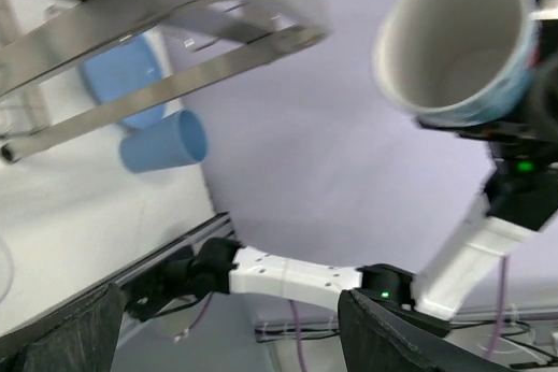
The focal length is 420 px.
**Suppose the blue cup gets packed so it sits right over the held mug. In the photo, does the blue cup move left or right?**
right

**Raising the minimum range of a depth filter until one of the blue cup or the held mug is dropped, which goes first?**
the held mug

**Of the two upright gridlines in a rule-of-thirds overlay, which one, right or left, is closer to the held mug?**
right

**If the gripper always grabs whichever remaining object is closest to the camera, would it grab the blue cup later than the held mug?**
yes

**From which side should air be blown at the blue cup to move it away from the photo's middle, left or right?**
right

